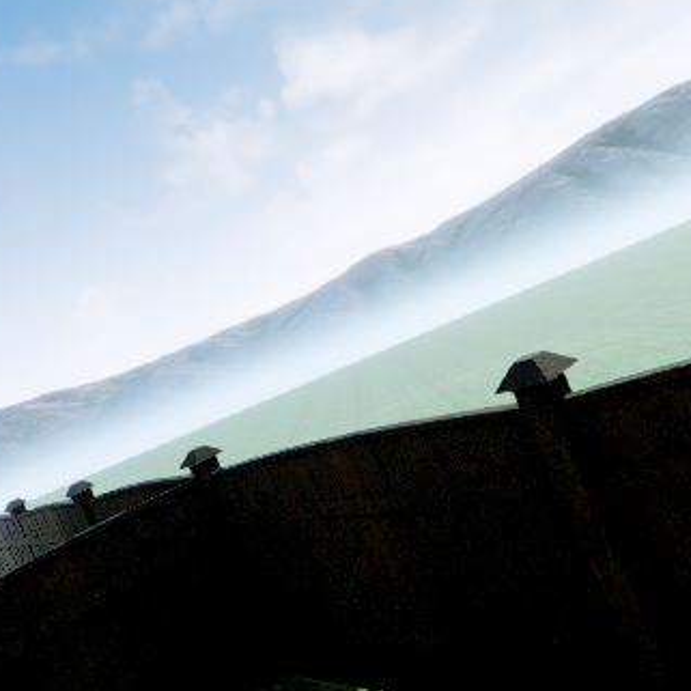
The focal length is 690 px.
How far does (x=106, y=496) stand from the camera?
7941 millimetres

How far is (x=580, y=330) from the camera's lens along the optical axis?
20937 mm

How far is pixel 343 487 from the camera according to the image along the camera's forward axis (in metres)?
4.95

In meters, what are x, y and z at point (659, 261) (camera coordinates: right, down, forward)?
(13.65, -3.61, 30.76)

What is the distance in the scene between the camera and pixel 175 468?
30.1 metres

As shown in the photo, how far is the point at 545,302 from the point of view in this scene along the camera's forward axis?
34.2m

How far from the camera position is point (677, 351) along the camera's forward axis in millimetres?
13243

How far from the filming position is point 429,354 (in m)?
33.1

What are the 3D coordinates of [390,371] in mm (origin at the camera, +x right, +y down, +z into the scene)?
(2113, 1272, 32821)

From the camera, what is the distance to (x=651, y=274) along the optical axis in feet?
90.2

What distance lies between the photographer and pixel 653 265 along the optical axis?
3015 cm

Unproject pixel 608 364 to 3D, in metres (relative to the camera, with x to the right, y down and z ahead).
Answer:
(5.36, 0.42, 14.40)

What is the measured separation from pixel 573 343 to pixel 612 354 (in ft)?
11.8

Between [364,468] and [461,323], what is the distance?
39039mm
